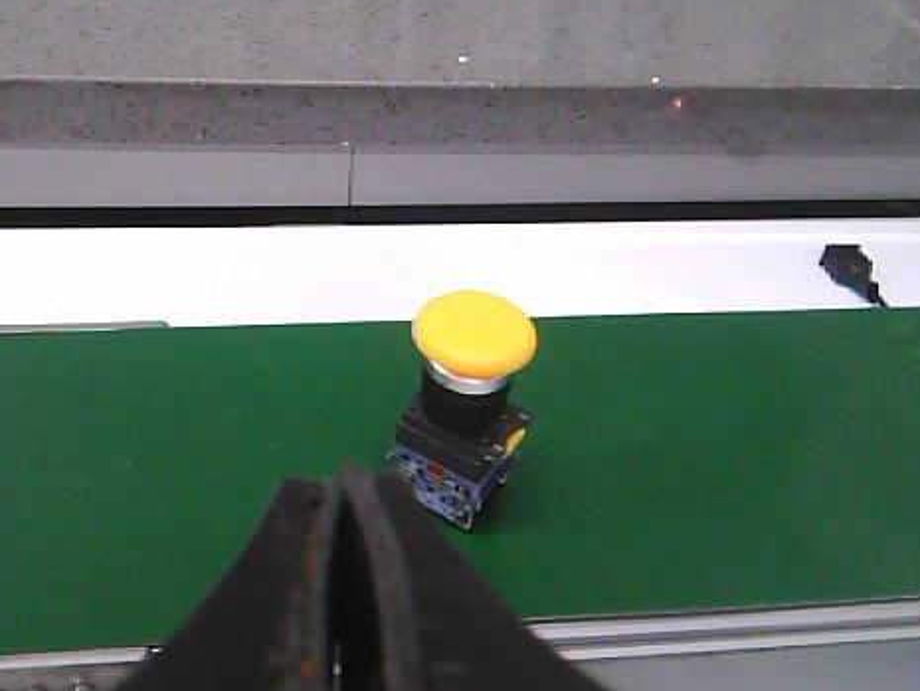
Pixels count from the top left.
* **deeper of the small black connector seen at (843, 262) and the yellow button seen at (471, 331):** The small black connector.
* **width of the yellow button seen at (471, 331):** 38 millimeters.
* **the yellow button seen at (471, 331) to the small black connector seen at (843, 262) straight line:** 374 millimeters.
